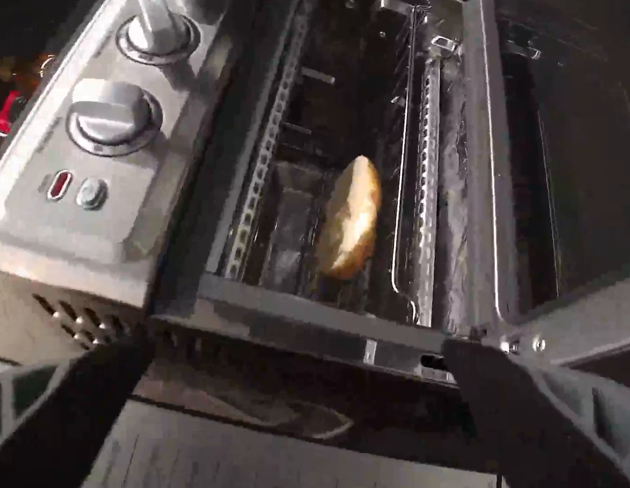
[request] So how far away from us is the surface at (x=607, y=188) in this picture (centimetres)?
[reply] 27.0 centimetres
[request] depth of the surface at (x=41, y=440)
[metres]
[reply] 0.065 metres
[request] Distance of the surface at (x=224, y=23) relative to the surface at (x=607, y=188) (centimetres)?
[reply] 27.1 centimetres
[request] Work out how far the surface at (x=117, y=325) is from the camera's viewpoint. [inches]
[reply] 9.6 inches
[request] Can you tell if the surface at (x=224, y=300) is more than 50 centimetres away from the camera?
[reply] No
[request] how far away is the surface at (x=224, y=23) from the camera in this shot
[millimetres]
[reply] 281 millimetres
